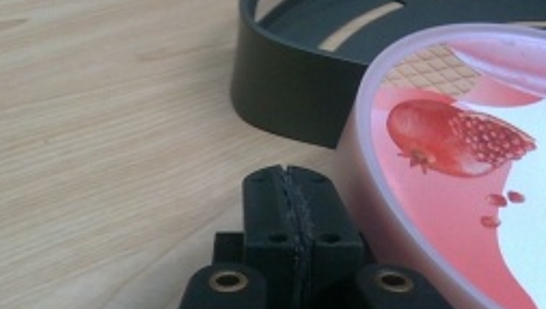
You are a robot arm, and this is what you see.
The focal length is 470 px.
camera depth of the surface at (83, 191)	15.9 cm
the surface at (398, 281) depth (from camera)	7.6 cm
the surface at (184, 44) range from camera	22.7 cm
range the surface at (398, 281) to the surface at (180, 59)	16.9 cm
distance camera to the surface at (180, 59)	21.8 cm
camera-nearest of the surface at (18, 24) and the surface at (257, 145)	the surface at (257, 145)
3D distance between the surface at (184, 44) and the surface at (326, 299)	17.4 cm
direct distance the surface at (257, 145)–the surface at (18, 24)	13.5 cm
